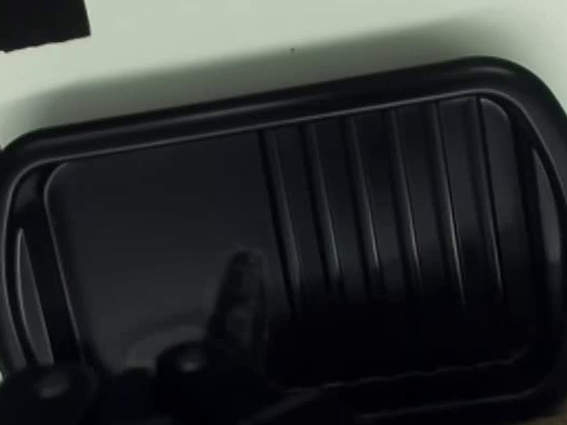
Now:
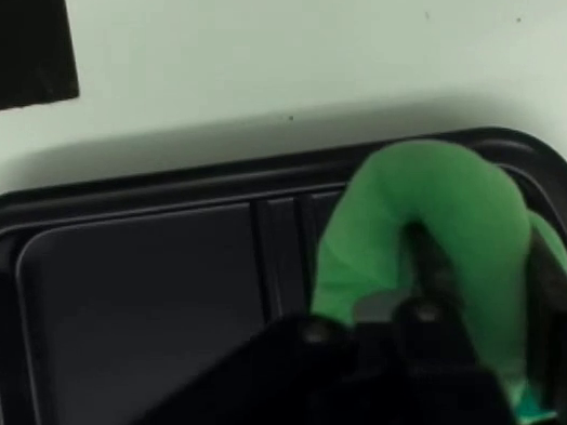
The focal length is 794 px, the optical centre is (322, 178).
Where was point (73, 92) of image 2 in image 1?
[84, 31]
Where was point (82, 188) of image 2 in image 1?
[104, 125]
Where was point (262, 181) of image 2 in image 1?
[271, 112]
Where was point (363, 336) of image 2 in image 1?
on the gripper
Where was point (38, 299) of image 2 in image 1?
[66, 224]
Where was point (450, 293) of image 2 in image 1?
on the gripper
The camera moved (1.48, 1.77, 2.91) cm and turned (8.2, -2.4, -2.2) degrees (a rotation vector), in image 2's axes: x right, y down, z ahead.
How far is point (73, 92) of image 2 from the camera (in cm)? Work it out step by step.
In image 1: (84, 31)
Lens distortion: small
Corrected for the turn = (84, 31) rotated by (-8.2, 2.4, 2.2) degrees = (127, 139)
Disparity in x = 127 - 73 = 54 px
Pixels from centre = 127 - 322 = -195 px
Depth = (focal length * move right - pixels from centre * move ahead) / disparity = (794 * 1.48 - (-195) * 2.91) / 54 = (1175.12 - (-567.45)) / 54 = 1742.57 / 54 = 32.3 cm
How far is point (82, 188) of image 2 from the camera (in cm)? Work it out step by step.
In image 1: (104, 125)
Lens distortion: small
Corrected for the turn = (104, 125) rotated by (-8.2, 2.4, 2.2) degrees = (139, 231)
Disparity in x = 139 - 82 = 57 px
Pixels from centre = 139 - 322 = -183 px
Depth = (focal length * move right - pixels from centre * move ahead) / disparity = (794 * 1.48 - (-183) * 2.91) / 57 = (1175.12 - (-532.53)) / 57 = 1707.65 / 57 = 30.0 cm
